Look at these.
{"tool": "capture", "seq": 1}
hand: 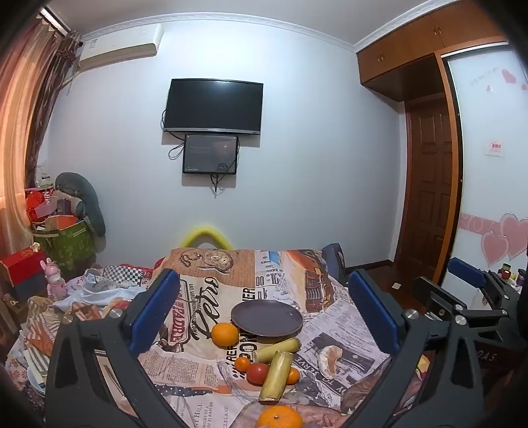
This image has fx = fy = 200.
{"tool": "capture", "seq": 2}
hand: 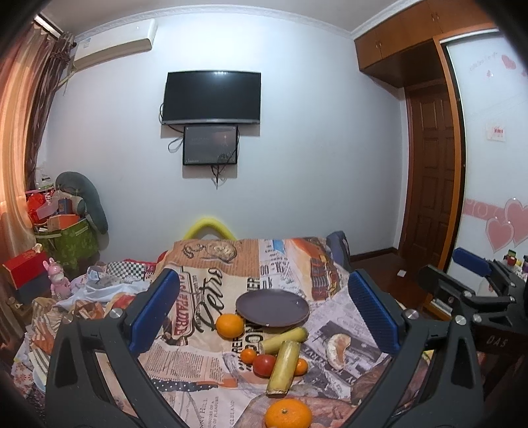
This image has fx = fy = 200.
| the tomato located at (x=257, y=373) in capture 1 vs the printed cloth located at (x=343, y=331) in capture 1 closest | The tomato. |
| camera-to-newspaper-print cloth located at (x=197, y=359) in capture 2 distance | 0.31m. |
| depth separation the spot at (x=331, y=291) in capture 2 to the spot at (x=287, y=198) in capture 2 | 1.06m. |
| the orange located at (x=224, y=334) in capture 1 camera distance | 0.39m. |
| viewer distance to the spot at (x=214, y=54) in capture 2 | 1.24m. |
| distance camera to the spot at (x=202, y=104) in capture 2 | 1.26m. |
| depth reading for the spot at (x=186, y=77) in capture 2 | 1.18m. |
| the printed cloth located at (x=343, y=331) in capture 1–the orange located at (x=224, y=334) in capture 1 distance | 0.31m. |
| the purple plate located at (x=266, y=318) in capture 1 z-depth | 0.50m. |
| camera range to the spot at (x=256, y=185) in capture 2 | 1.56m. |
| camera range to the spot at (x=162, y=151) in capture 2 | 1.33m. |
